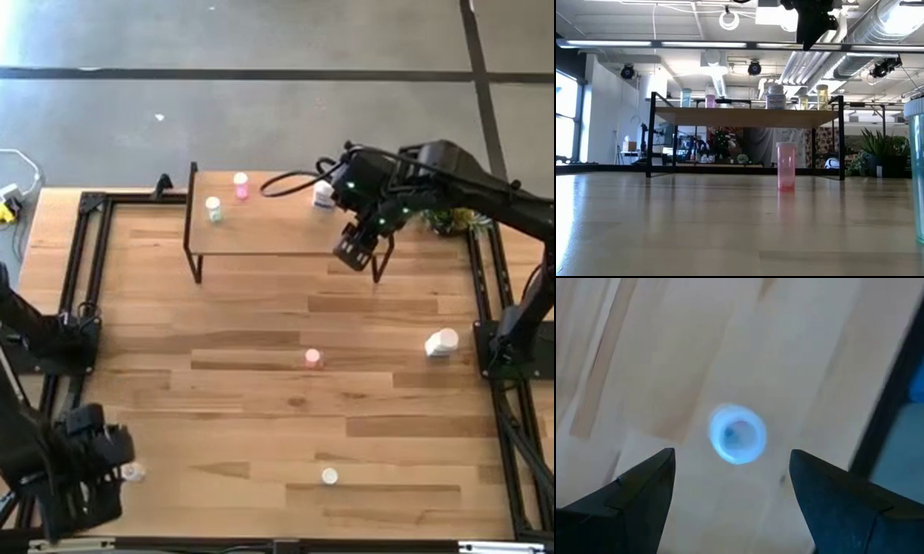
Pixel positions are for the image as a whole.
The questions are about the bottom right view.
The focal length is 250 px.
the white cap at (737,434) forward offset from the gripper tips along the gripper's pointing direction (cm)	10
